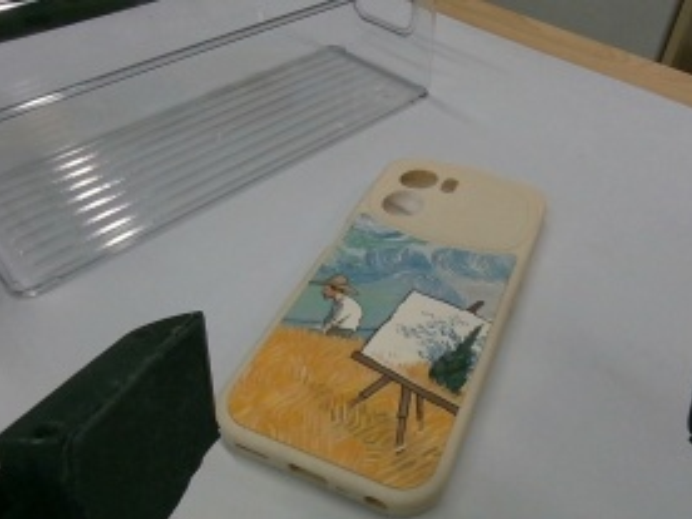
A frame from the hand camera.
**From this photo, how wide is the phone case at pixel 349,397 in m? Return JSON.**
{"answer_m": 0.078}

